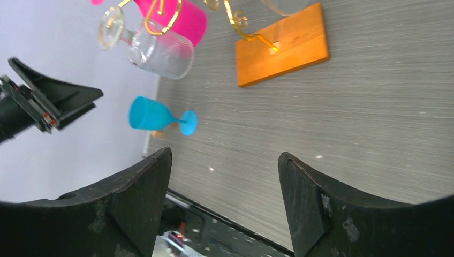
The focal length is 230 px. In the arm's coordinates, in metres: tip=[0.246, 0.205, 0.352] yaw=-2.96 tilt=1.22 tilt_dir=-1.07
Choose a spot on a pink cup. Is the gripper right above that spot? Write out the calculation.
Pink cup: pixel (189, 25)
Where the gripper would land: (354, 171)
Error right in the picture: about -0.183 m
Error up in the picture: about 0.248 m
Picture right, in the arm's axes = (cos(yaw), sin(yaw)) = (cos(-2.96), sin(-2.96)) = (-0.984, -0.181)
Picture up, in the arm's axes = (-sin(yaw), cos(yaw)) = (0.181, -0.984)
Move = error right * picture right + error up * picture up = -0.183 * (-0.984, -0.181) + 0.248 * (0.181, -0.984) = (0.225, -0.211) m
Goal = tip + move = (0.246, 0.205) + (0.225, -0.211) = (0.471, -0.006) m
Distance to move = sqrt(0.225^2 + (-0.211)^2) = 0.308 m
Lined up (within 0.02 m)? 0.308 >= 0.02, so no
